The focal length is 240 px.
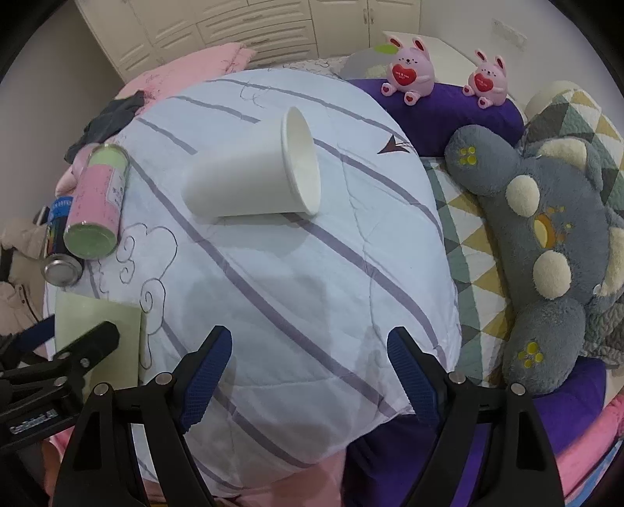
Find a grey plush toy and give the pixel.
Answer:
(546, 242)

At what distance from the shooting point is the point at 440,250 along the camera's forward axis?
0.520 feet

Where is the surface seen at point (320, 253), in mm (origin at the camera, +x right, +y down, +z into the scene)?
(8, -9, 156)

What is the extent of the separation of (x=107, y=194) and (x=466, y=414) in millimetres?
307

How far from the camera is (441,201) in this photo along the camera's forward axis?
20.24 inches

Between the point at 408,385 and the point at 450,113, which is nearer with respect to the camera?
the point at 408,385

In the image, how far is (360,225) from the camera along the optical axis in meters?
0.159

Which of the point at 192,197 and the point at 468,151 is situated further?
the point at 468,151

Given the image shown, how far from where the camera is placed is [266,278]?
15.5 centimetres

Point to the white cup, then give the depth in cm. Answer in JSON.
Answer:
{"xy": [250, 179], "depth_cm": 12.5}

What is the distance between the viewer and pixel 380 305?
0.140 meters

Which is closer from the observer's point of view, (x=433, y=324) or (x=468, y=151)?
(x=433, y=324)

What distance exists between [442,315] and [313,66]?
1424 millimetres

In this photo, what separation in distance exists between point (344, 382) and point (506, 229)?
52.0 cm

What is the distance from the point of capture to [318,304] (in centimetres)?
14.4

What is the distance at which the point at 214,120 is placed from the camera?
0.236 m

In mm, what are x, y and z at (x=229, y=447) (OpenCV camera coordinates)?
(-52, 119, 121)

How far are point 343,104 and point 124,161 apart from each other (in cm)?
26.9

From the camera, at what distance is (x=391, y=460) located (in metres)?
0.230

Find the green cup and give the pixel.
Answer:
(124, 351)
